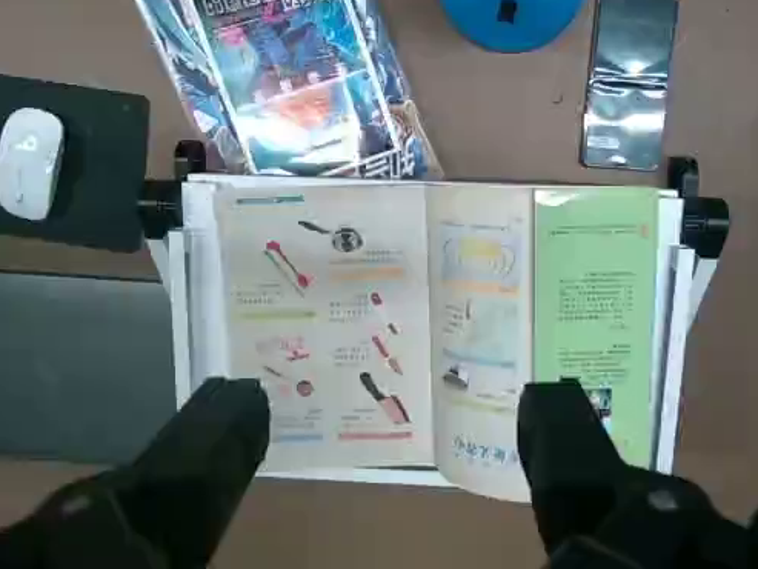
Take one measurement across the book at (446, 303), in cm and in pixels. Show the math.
True size ≈ 23.9 cm
Edges: (443, 474), (449, 184)
Size in pixels = √((449 - 443)² + (474 - 184)²) = 290 px
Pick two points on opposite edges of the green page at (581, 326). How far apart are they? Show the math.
True size ≈ 8.5 cm
Edges: (535, 326), (651, 326)
Size in pixels = 651 - 535 = 116 px
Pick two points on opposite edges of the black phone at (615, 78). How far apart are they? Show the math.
True size ≈ 7.6 cm
Edges: (588, 75), (667, 84)
Size in pixels = √((667 - 588)² + (84 - 75)²) = 80 px
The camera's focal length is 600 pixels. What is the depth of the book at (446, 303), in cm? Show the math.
Distance = focal length · true size / size in pixels = 600 · 23.9 / 290 = 49.4 cm
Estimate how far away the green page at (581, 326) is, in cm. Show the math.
Distance = focal length · true size / size in pixels = 600 · 8.5 / 116 = 44.0 cm
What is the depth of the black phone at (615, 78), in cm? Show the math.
Distance = focal length · true size / size in pixels = 600 · 7.6 / 80 = 57.0 cm
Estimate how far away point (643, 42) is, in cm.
55.9
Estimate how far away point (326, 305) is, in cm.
48.2
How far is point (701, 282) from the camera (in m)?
0.479
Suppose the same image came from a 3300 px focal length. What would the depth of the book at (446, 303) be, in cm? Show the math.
Distance = focal length · true size / size in pixels = 3300 · 23.9 / 290 = 272.0 cm
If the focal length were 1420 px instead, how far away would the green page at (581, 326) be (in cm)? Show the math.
Distance = focal length · true size / size in pixels = 1420 · 8.5 / 116 = 104.1 cm
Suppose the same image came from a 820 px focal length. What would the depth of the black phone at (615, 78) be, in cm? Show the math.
Distance = focal length · true size / size in pixels = 820 · 7.6 / 80 = 77.9 cm
